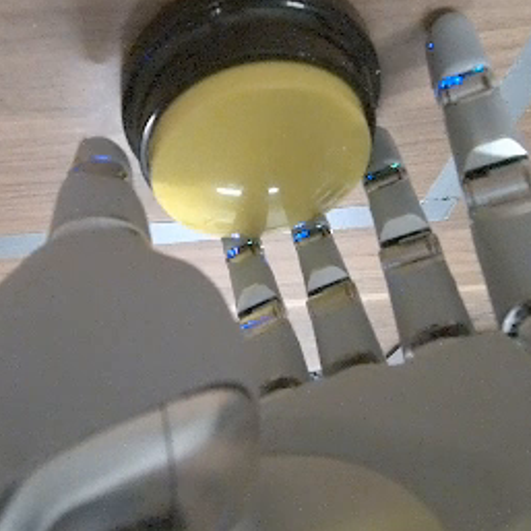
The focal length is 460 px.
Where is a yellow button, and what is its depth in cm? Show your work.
Location: (261, 135)
Edges: (149, 176), (365, 118)
Size in pixels = sqrt((365 - 149)^2 + (176 - 118)^2) = 224 px
Real size: about 6.1 cm
Depth = focal length * real size / size in pixels = 460 * 6.1 / 224 = 12.5 cm
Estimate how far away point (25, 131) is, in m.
0.163
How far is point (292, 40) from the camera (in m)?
0.114
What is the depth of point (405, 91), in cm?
16.8
